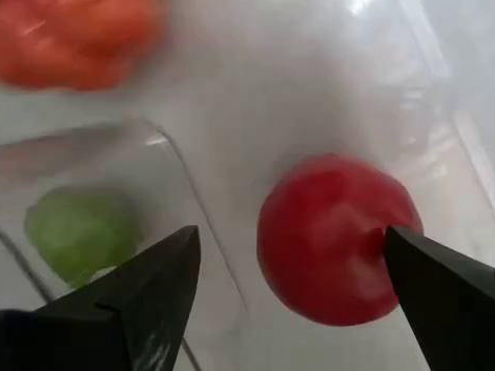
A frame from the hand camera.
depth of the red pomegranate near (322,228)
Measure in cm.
Around 12 cm.

